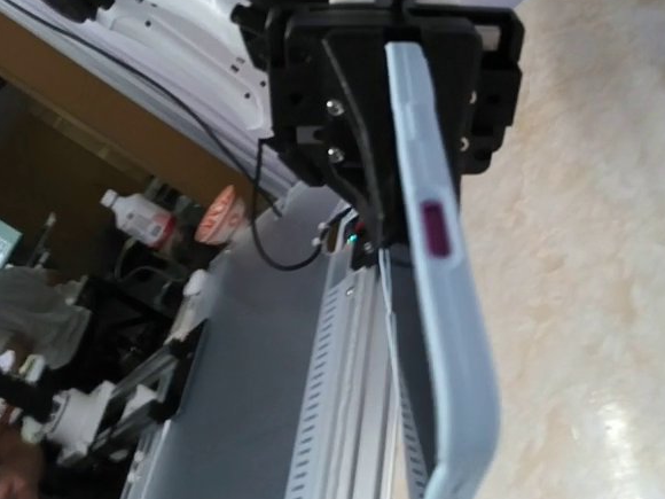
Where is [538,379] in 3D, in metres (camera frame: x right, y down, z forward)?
(0.122, 0.077, 0.331)

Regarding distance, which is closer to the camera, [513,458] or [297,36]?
[297,36]

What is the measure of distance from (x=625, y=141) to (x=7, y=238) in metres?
3.766

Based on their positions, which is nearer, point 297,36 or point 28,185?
point 297,36

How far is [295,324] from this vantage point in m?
0.639

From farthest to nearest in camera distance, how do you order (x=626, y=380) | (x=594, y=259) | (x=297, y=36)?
(x=594, y=259) > (x=626, y=380) > (x=297, y=36)

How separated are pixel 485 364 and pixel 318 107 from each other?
0.506 feet

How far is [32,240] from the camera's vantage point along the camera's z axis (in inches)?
137.63

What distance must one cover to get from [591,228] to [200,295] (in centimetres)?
76.6

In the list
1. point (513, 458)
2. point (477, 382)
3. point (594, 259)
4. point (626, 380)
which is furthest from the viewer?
point (594, 259)

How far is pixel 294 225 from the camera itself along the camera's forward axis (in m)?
0.814

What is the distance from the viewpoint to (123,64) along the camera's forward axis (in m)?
0.793

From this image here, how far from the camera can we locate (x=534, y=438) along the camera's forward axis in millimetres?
309

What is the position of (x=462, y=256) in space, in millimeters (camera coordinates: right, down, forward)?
(28, 2, 125)

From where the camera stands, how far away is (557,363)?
1.068ft

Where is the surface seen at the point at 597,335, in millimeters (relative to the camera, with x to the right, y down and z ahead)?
(150, 49, 311)

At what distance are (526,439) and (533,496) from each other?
0.034 m

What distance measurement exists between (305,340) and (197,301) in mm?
450

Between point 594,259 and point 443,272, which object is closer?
point 443,272

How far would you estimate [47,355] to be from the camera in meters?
2.673

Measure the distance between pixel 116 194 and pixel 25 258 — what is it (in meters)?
2.865

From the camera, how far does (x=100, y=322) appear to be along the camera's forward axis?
3.042 metres

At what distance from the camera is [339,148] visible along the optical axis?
221mm
